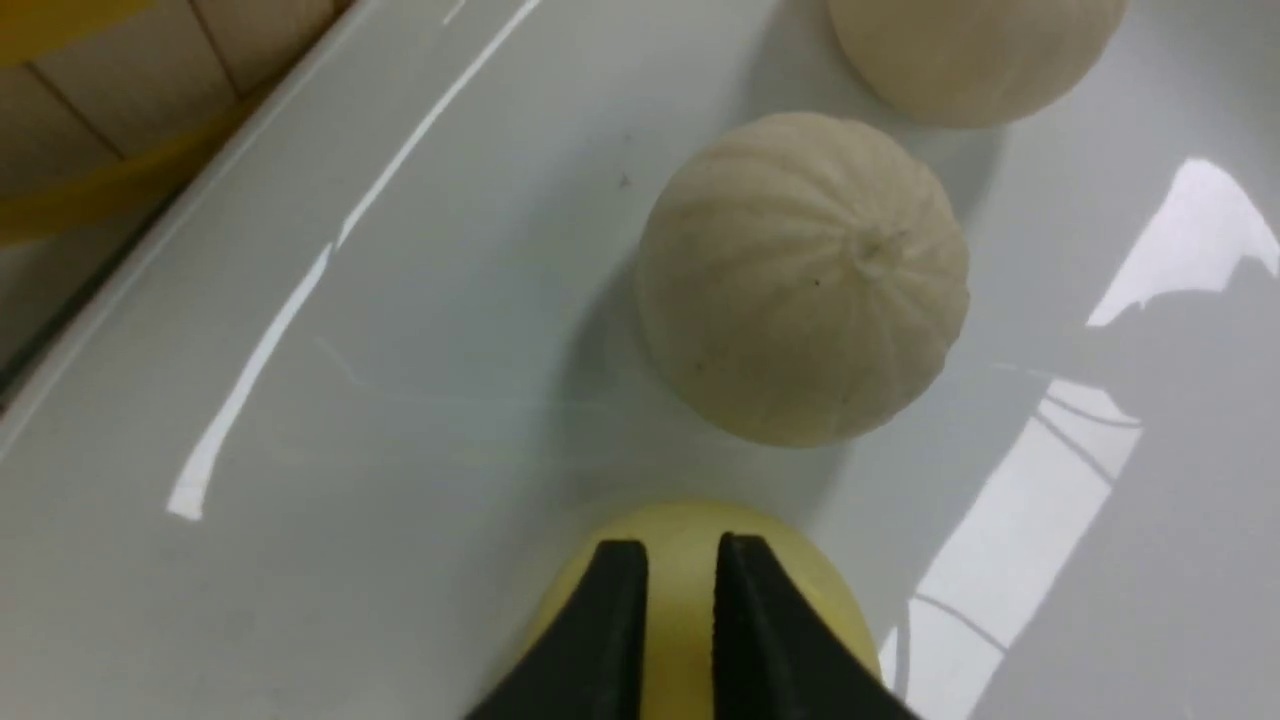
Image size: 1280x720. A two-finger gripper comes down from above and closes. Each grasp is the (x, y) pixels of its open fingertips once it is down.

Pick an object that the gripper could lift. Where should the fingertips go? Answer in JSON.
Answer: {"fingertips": [[702, 82], [840, 506]]}

